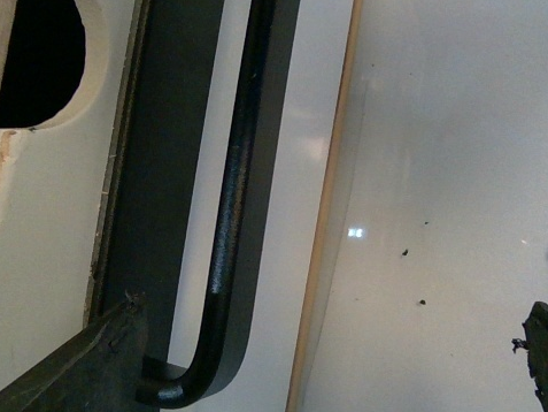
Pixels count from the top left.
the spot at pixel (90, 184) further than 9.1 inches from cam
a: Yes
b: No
b: No
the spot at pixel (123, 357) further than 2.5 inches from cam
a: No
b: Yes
b: Yes
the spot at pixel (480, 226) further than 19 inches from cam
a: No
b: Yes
a: No
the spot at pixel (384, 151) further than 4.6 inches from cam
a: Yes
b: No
a: Yes
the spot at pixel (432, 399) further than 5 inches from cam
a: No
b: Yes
b: Yes
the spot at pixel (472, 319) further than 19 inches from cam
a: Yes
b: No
b: No
